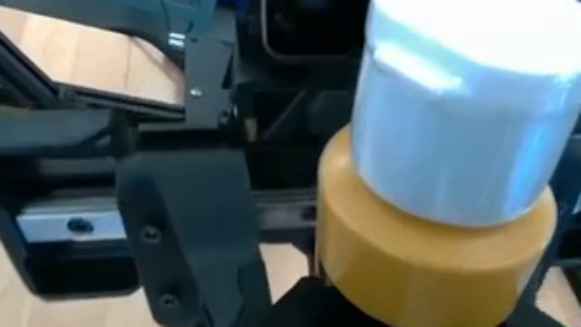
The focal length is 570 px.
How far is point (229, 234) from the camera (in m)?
0.126
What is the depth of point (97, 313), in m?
0.392
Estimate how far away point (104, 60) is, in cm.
56.0
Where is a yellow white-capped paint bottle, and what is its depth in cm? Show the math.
Pixel: (446, 227)
Opposite edges: (319, 202), (533, 270)
Apparent size = sqrt((533 - 319)**2 + (270 - 202)**2) = 225 px
Real size ~ 3.0 cm
Depth = focal length * real size / apparent size = 570 * 3.0 / 225 = 7.6 cm
